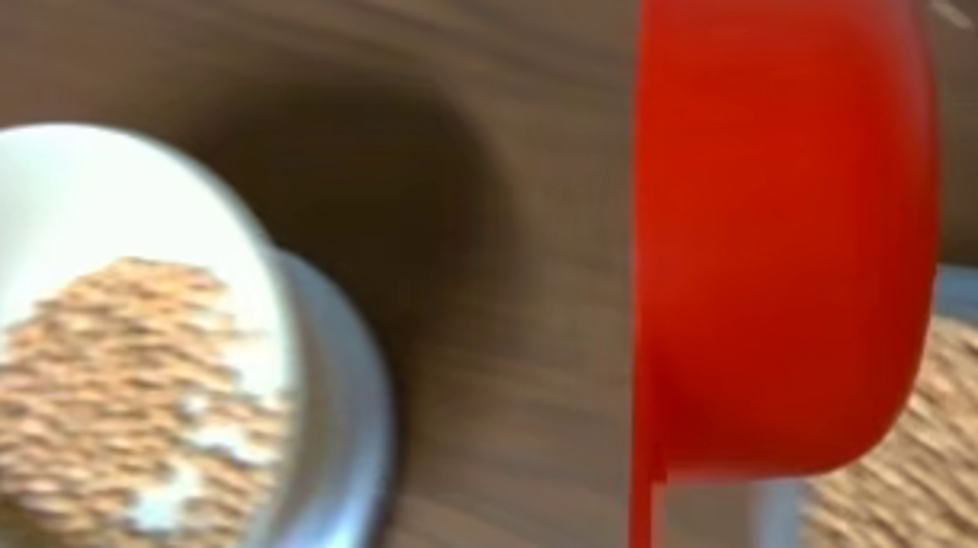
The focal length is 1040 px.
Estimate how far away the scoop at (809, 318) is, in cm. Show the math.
True span ≈ 2.7 cm
Endpoints: (637, 316), (925, 320)
Apparent span = √((925 − 637)² + (320 − 316)²) = 288 px
Depth = focal length × true span ÷ apparent span = 1040 × 2.7 ÷ 288 = 9.8 cm
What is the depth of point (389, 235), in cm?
39.7
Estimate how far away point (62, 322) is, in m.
0.358
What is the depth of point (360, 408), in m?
0.362
